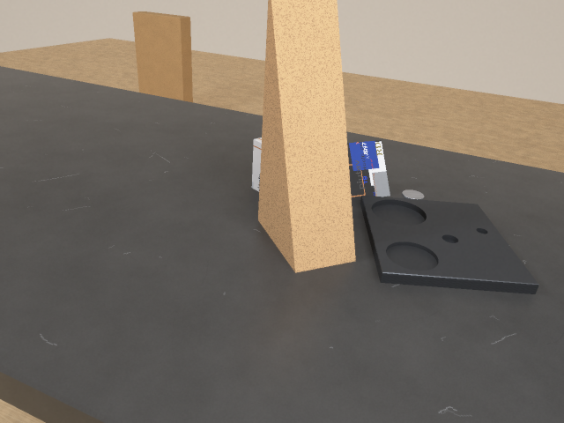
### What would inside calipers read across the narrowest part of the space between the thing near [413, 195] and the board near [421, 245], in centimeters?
1.5

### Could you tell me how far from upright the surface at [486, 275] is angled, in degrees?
89

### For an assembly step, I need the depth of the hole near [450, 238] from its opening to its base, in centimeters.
0.5

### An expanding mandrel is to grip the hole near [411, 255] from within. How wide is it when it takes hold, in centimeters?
4.0

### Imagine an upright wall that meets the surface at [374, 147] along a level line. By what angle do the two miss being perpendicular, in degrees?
57

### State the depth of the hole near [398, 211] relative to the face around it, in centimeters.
0.5

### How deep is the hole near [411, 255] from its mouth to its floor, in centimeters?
0.3

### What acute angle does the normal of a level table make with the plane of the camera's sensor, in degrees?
28

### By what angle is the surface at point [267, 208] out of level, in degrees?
90

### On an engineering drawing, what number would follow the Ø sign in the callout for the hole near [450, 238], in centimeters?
1.3

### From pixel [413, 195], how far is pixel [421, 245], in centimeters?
11.1

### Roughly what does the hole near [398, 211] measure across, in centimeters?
4.9

